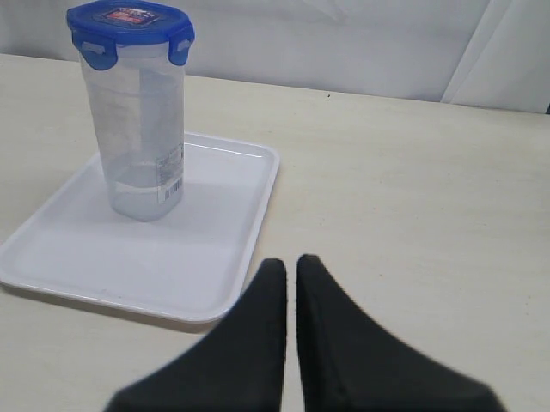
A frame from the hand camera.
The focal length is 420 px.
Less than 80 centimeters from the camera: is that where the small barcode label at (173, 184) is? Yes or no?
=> yes
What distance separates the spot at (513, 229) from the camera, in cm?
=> 44.9 centimeters
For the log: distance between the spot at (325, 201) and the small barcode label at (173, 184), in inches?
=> 6.4 inches
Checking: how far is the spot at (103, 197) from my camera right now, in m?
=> 0.420 meters
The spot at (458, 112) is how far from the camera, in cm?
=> 68.9 centimeters
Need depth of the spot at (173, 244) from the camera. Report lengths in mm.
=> 380 millimeters
